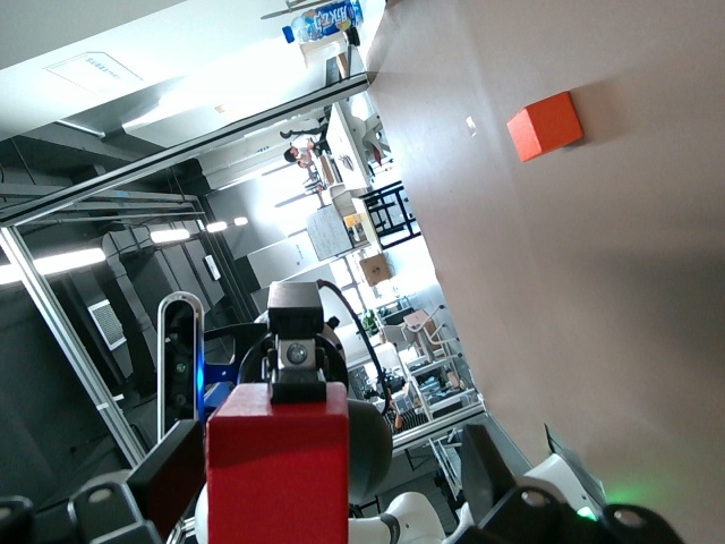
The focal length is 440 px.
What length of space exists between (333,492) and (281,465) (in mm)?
23

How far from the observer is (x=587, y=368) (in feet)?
2.098

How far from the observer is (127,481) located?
4.45 inches

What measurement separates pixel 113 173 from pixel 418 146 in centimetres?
94.9

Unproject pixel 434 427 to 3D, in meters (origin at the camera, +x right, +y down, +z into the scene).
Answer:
(0.242, 0.541, 1.536)

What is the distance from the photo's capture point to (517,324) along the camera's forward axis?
34.23 inches

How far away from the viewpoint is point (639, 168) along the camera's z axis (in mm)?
386

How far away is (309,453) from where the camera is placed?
168 mm

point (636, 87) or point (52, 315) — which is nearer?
point (636, 87)

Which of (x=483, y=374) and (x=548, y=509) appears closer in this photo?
(x=548, y=509)

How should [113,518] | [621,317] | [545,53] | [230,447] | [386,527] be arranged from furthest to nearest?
[386,527], [621,317], [545,53], [230,447], [113,518]

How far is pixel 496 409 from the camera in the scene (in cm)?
135.3

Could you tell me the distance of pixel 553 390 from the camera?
813mm

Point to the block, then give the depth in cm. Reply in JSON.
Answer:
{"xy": [276, 476], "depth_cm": 16.6}

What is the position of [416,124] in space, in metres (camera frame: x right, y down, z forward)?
(0.118, -0.349, 1.021)

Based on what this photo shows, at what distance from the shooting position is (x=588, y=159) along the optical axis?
45.2 centimetres

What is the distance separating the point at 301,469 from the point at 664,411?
19.40 inches

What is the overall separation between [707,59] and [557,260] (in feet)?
1.104
